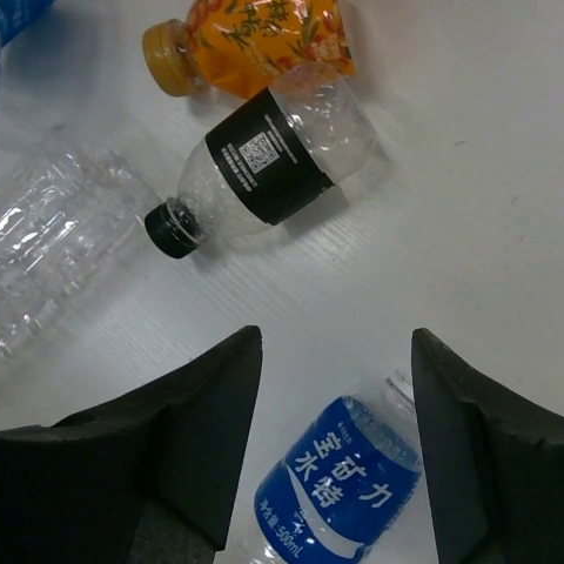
If the photo were rotated 90 degrees clockwise, which would be further left: the orange bottle at (236, 46) or the white-capped blue-labelled bottle at (343, 484)?
Answer: The white-capped blue-labelled bottle
Which way could the orange bottle at (236, 46) slide in the image and risk hitting the white-capped blue-labelled bottle at (343, 484), left or right?
Answer: Right
